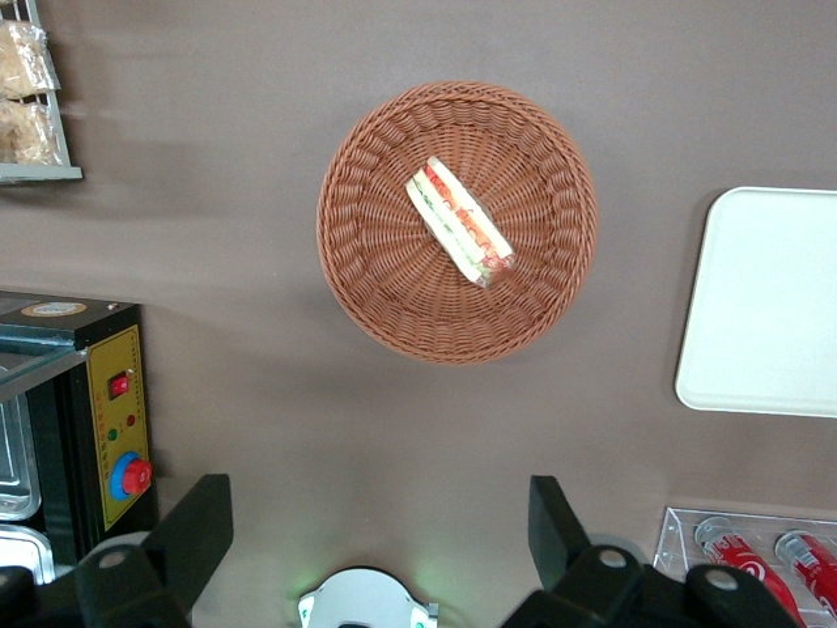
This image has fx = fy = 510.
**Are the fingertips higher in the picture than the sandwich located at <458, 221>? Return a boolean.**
False

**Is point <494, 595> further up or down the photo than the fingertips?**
Down

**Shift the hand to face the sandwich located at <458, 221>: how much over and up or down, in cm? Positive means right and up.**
[+4.9, +9.2]

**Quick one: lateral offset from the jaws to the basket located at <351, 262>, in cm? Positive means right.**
-6.6

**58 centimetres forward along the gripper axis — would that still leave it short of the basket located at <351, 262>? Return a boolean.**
False

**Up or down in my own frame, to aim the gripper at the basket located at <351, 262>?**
up

